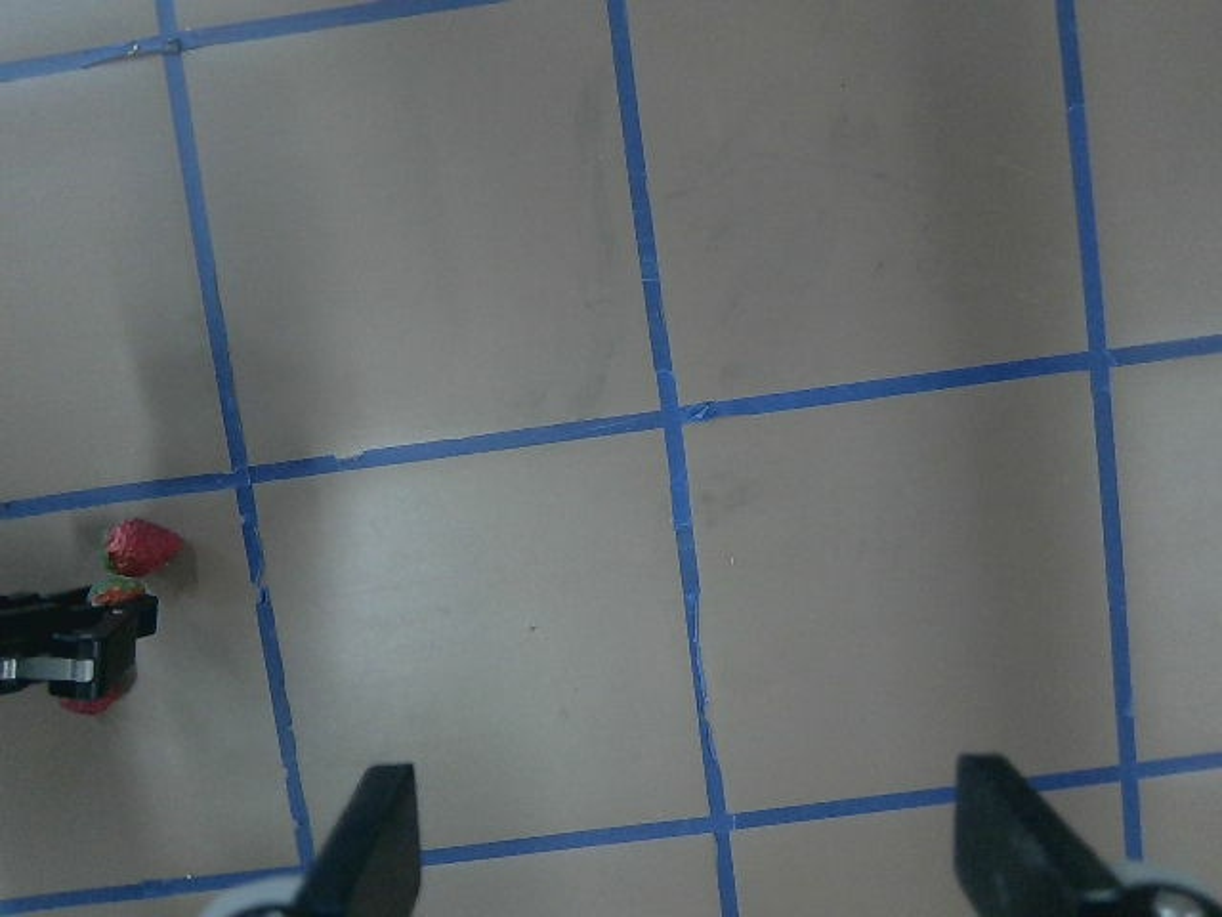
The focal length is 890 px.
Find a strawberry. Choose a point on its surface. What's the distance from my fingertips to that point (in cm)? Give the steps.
Where the fingertips would meet: pixel (681, 781), depth ≈ 16.0 cm
Strawberry: pixel (142, 545), depth ≈ 48.1 cm
Forward = object depth − fingertip depth = 48.1 − 16.0 = 32.1 cm
Right of the fingertips ≈ -26.9 cm
Down from the fingertips ≈ -1.2 cm
Distance = √(forward² + right² + down²) = √(32.1² + (-26.9)² + (-1.2)²) = 41.9 cm
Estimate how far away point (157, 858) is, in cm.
52.2
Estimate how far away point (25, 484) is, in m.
0.50
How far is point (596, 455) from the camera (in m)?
0.49
